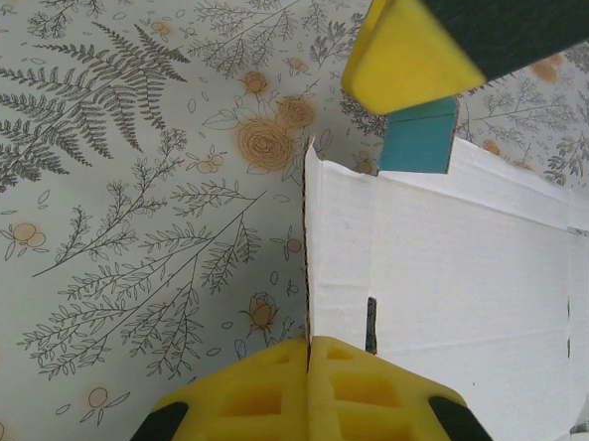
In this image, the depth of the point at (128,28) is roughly 28.2 cm.
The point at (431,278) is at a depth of 15.3 cm.
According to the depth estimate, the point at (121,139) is 24.4 cm from the camera.
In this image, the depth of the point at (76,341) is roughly 19.3 cm.
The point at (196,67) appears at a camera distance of 28.6 cm.
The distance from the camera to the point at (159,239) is 22.6 cm.
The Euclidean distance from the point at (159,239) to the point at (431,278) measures 15.2 cm.
